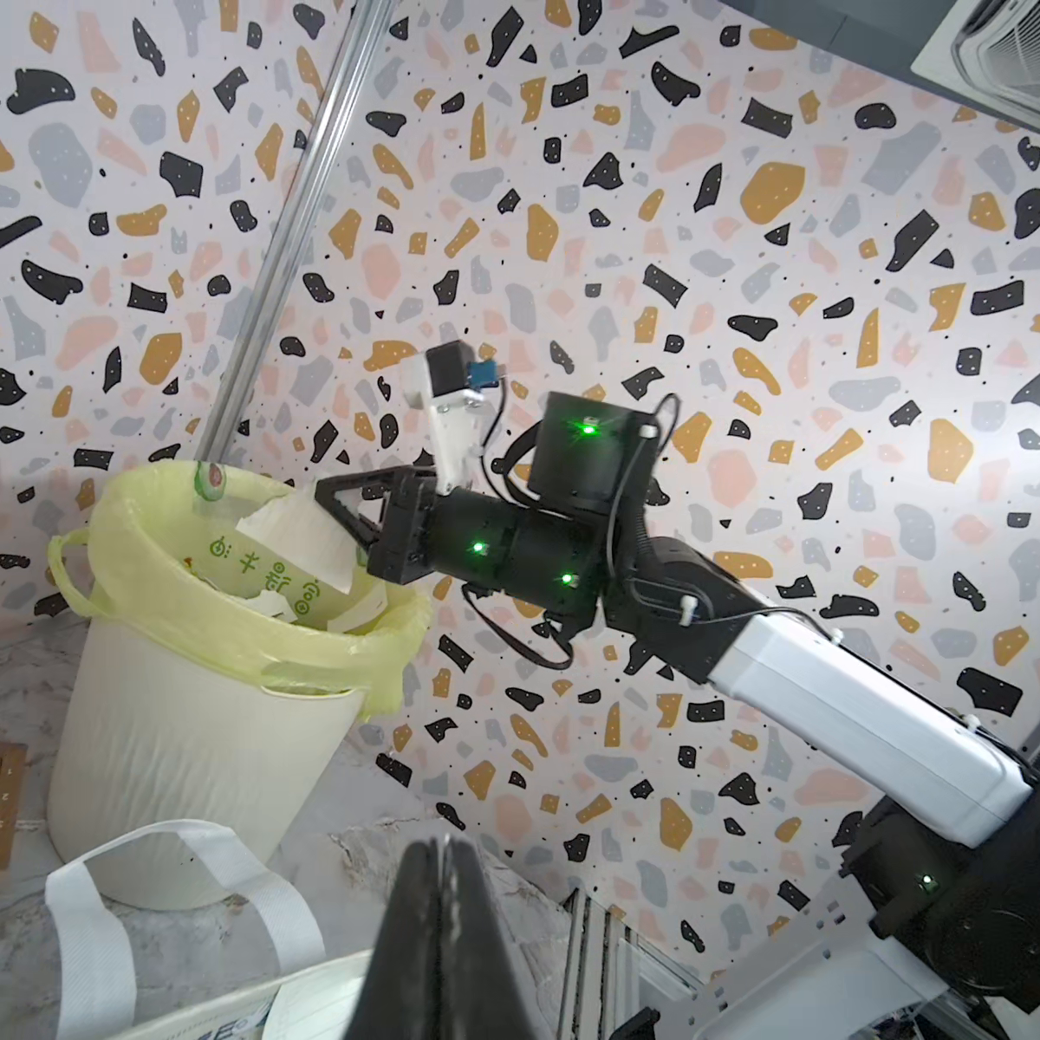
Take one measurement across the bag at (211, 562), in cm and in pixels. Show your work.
Real size ≈ 25.5 cm
Edges: (93, 513), (417, 647)
Apparent size = √((417 - 93)² + (647 - 513)²) = 351 px
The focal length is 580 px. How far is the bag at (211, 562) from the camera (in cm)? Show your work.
Depth = focal length · real size / apparent size = 580 · 25.5 / 351 = 42.1 cm
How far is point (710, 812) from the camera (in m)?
0.708
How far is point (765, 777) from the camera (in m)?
0.686
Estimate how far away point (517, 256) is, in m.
0.698
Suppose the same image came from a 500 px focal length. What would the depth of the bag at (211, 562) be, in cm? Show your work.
Depth = focal length · real size / apparent size = 500 · 25.5 / 351 = 36.3 cm
